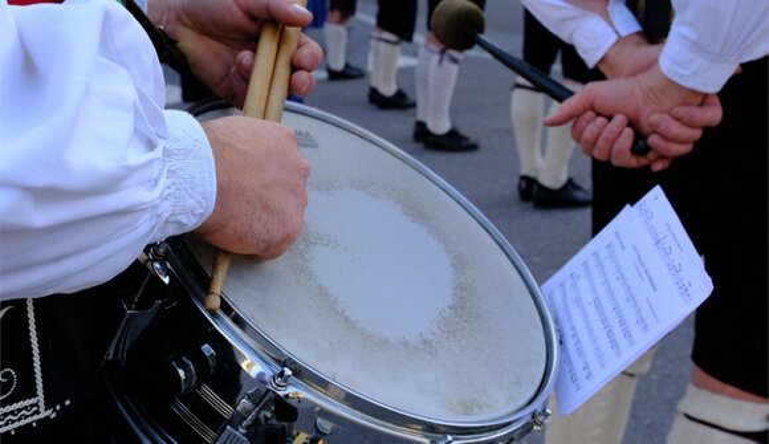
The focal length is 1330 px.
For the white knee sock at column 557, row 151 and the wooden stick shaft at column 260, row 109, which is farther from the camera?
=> Of the two, the white knee sock at column 557, row 151 and the wooden stick shaft at column 260, row 109, the farther is the white knee sock.
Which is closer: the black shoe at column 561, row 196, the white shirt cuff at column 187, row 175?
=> Weighing the black shoe at column 561, row 196 against the white shirt cuff at column 187, row 175 for camera distance, the nearer is the white shirt cuff.
